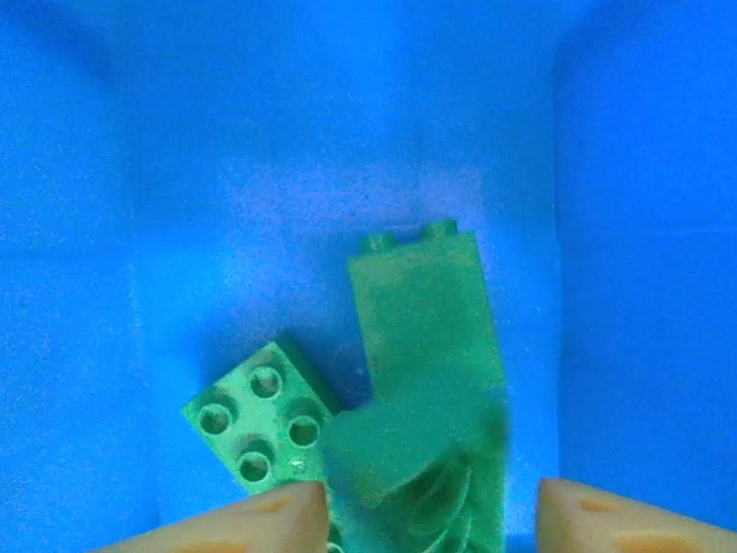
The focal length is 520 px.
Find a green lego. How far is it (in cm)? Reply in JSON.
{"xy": [263, 416], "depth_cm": 13.7}
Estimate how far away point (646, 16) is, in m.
0.12
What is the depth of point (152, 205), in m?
0.15
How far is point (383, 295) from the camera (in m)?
0.13
